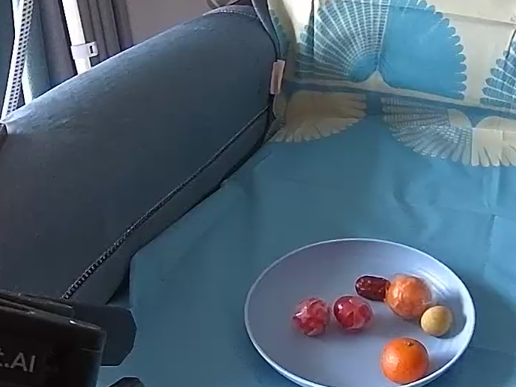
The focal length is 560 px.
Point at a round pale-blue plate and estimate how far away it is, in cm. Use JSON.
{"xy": [339, 362], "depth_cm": 45.3}
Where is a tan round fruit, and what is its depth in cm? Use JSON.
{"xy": [435, 322], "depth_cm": 46.9}
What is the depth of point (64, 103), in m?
0.531
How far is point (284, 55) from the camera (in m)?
0.836
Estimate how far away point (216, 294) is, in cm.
52.7
